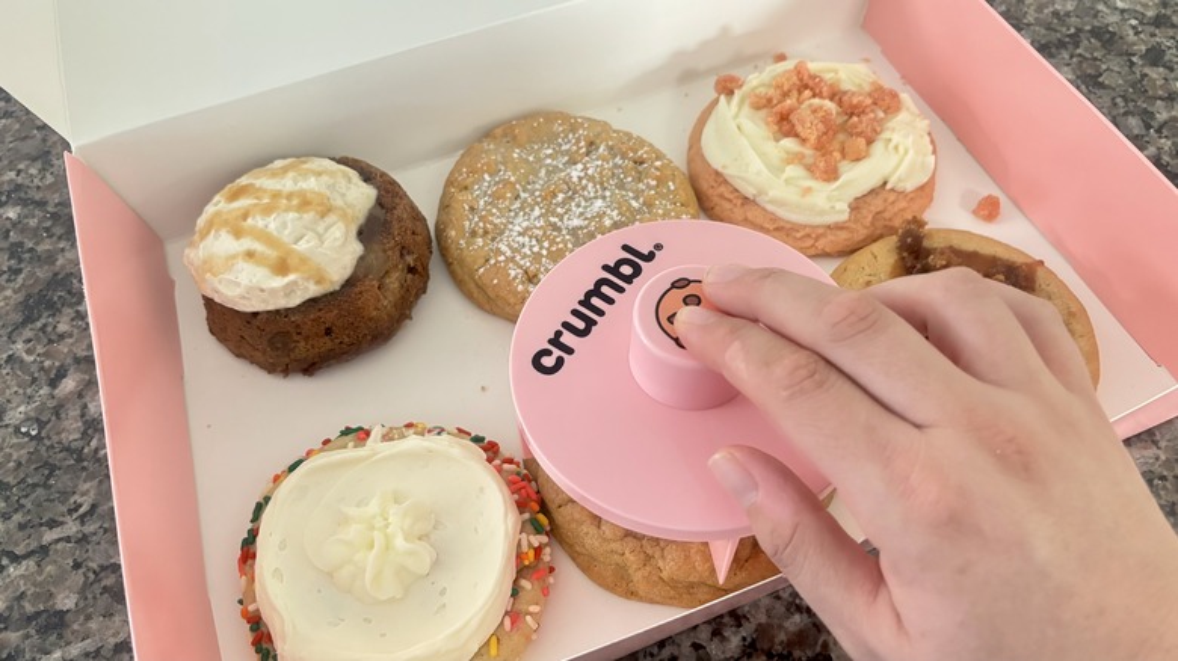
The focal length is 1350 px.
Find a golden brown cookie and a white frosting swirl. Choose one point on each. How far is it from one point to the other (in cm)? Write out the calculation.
Golden brown cookie: pixel (976, 258), depth: about 51.9 cm
White frosting swirl: pixel (787, 157), depth: about 54.4 cm
Difference across the image: about 8.1 cm
Depth difference = 54.4 - 51.9 = 2.5 cm
Straight-line distance = sqrt(difference across the image^2 + depth difference^2) = sqrt(8.1^2 + 2.5^2) = 8.5 cm
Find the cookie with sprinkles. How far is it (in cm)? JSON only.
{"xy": [547, 199], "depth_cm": 54.2}
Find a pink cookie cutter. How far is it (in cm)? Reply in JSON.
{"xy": [644, 384], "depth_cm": 41.6}
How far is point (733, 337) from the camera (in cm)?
36.6
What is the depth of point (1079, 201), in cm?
53.6
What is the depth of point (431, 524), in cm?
45.3
